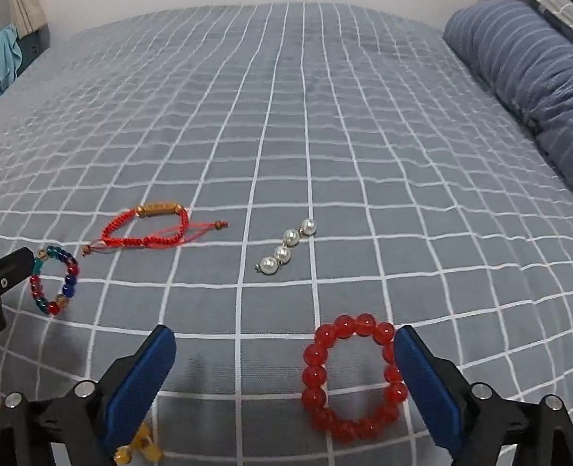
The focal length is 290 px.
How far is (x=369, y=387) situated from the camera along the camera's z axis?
146 millimetres

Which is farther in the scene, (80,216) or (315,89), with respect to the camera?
(315,89)

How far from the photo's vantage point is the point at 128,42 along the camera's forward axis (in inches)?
23.52

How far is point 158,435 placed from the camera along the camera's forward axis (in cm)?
12.0

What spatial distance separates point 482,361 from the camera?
15.3 cm

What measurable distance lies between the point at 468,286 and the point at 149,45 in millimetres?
829

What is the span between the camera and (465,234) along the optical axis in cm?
22.4

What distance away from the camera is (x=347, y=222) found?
22.6 centimetres

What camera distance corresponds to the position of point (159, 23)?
0.645 metres

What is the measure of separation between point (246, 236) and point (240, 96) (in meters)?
0.268

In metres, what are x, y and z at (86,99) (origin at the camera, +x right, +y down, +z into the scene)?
(-0.379, -0.262, 0.416)

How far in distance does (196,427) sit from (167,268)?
0.109 metres

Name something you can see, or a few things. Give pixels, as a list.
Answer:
- red bead bracelet (313, 374)

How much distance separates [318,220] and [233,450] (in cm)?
17.2

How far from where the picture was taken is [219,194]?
0.799 feet

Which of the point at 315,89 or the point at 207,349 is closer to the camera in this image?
the point at 207,349

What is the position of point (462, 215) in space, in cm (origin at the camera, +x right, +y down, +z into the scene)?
(16.7, -1.9, 24.0)

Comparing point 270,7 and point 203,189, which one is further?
point 270,7
